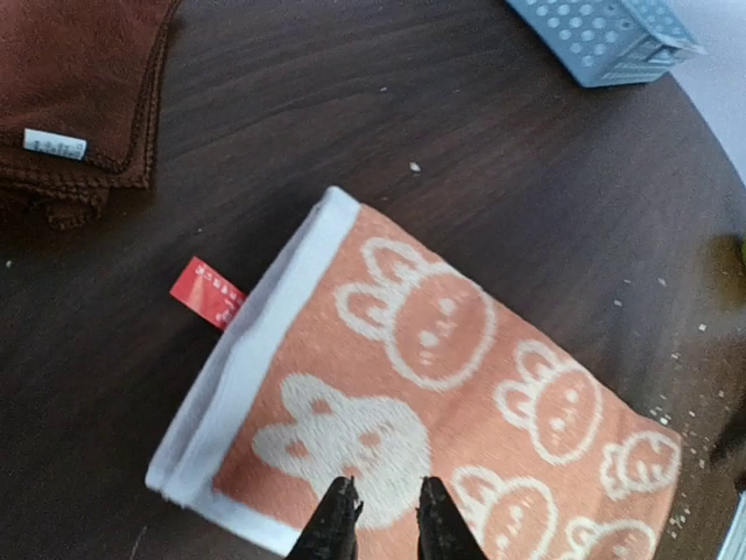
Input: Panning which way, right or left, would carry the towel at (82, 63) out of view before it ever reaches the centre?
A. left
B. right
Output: B.
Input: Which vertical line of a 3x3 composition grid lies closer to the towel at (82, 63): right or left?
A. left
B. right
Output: A.
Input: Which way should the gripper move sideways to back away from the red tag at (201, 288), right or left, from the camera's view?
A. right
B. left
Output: A.
